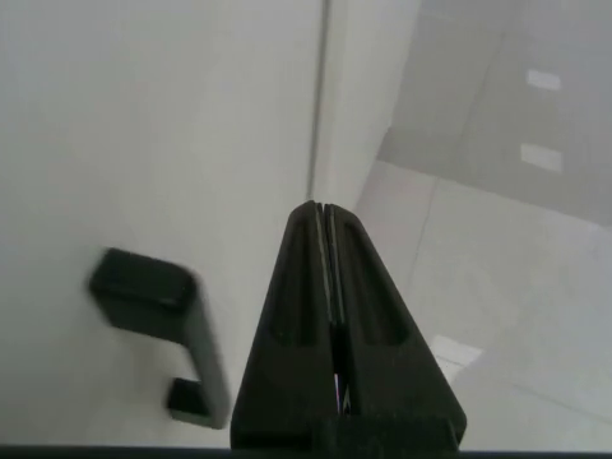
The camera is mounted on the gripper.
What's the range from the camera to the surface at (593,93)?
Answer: The surface at (593,93) sits about 33.9in away.
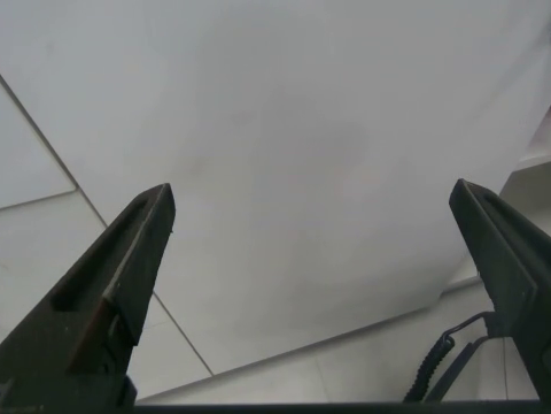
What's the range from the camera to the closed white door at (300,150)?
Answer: The closed white door at (300,150) sits about 10.0in away.
